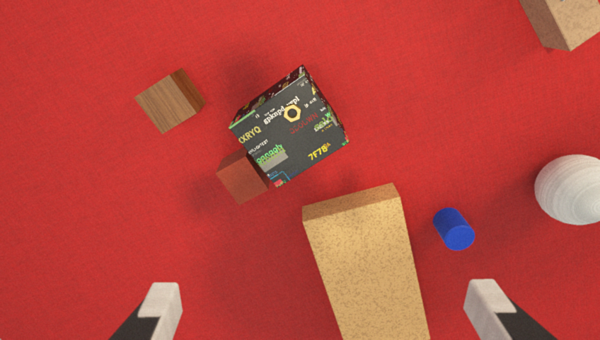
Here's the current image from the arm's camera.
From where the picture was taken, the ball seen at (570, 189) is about 34.7 centimetres away.
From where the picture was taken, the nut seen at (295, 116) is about 30.9 centimetres away.
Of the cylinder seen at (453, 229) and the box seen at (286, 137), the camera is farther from the cylinder.
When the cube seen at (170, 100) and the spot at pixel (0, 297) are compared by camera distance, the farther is the spot at pixel (0, 297).
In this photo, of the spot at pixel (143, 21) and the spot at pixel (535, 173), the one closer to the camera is the spot at pixel (143, 21).
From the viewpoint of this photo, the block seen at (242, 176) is 36.1 centimetres away.
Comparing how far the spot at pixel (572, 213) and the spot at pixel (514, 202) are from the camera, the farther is the spot at pixel (514, 202).
